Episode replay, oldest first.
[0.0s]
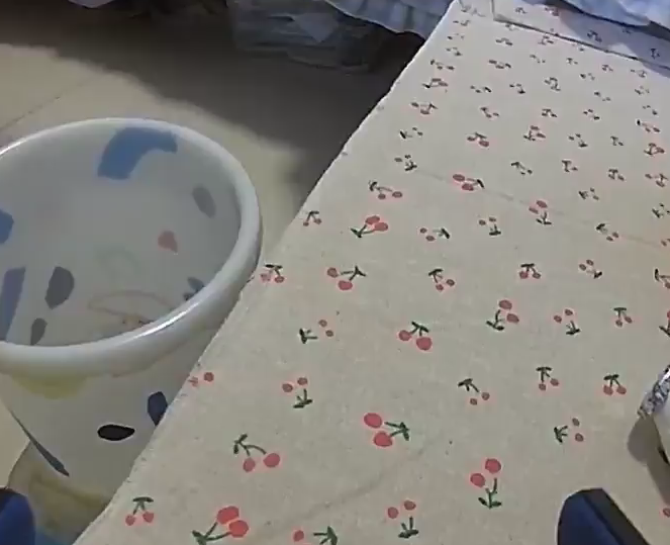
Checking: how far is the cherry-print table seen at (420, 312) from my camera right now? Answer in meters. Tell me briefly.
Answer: Depth: 0.259 m.
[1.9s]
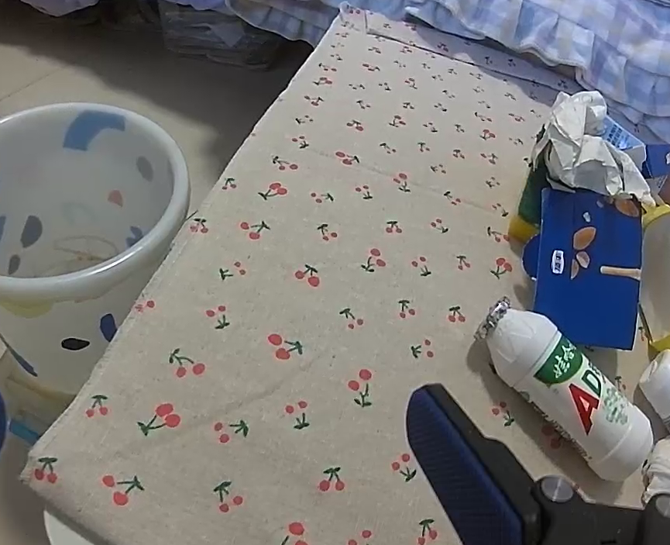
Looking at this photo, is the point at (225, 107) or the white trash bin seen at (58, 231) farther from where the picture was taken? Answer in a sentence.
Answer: The point at (225, 107) is the more distant one.
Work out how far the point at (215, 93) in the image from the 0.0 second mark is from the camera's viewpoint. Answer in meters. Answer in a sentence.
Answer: I'd say 1.008 m.
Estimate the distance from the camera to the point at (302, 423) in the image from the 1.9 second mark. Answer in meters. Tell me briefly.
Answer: Looks like 0.201 m.
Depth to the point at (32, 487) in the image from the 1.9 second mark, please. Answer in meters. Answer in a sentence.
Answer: I'd say 0.143 m.
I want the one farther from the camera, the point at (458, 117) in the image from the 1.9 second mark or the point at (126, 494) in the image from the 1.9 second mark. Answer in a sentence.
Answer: The point at (458, 117) in the image from the 1.9 second mark, it's more distant.
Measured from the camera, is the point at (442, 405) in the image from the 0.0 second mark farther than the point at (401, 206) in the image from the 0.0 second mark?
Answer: no
